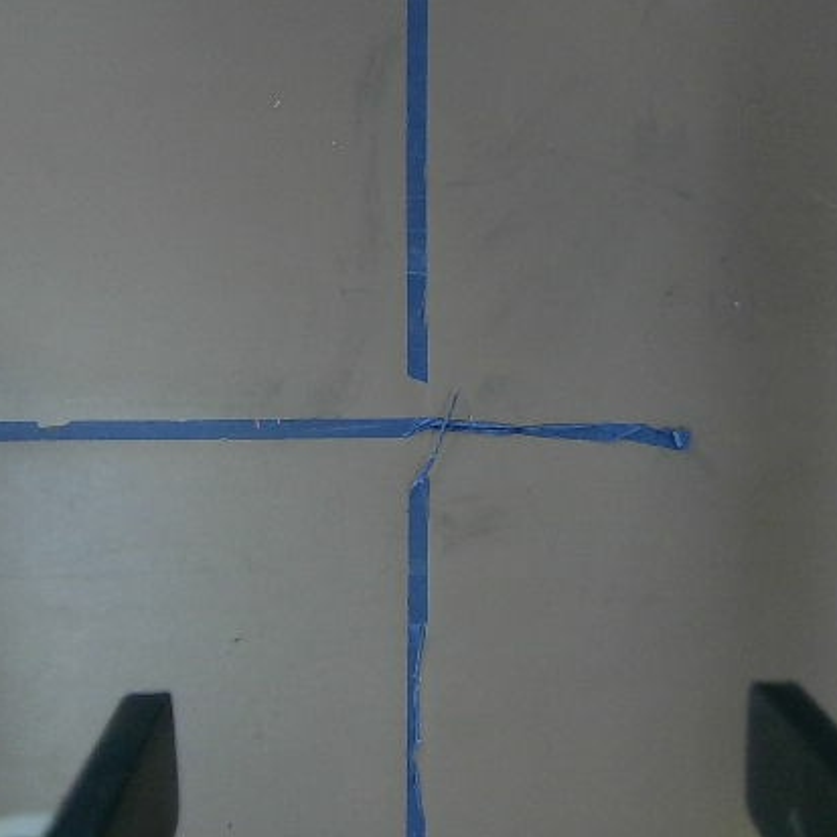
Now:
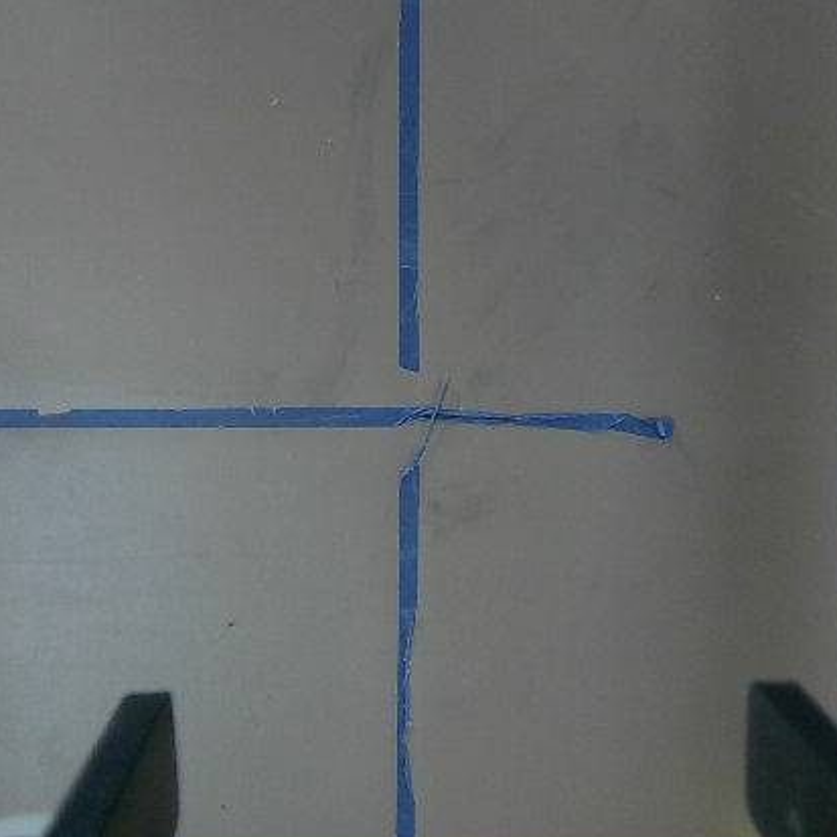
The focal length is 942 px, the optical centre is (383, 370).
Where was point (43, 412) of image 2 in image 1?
[42, 424]
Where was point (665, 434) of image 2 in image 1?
[682, 444]
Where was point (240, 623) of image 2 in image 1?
[245, 638]
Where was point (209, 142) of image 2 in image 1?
[210, 146]
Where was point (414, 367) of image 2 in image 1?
[422, 377]
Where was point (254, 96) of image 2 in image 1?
[256, 98]
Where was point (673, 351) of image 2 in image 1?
[690, 359]
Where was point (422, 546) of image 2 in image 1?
[431, 559]
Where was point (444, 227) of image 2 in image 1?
[453, 233]
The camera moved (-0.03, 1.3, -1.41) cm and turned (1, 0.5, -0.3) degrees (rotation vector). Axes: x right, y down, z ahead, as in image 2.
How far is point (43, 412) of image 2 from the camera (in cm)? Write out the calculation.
Same point in image 1: (42, 424)
Lens distortion: small
Corrected for the turn = (42, 424) rotated by (-1, -0.5, 0.3) degrees = (32, 439)
Parallax in y = 439 − 412 = 27 px
Pixels from centre = 439 − 370 = 69 px
Depth = (focal length × move down − pixels from centre × move ahead) / parallax = (942 × 1.3 − 69 × (-1.41)) / 27 = (1224.6 − (-97.29)) / 27 = 1321.89 / 27 = 49.0 cm
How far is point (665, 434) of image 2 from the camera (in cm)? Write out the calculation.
Same point in image 1: (682, 444)
Lens distortion: small
Corrected for the turn = (682, 444) rotated by (-1, -0.5, 0.3) degrees = (673, 462)
Parallax in y = 462 − 434 = 28 px
Pixels from centre = 462 − 370 = 92 px
Depth = (focal length × move down − pixels from centre × move ahead) / parallax = (942 × 1.3 − 92 × (-1.41)) / 28 = (1224.6 − (-129.72)) / 28 = 1354.32 / 28 = 48.4 cm
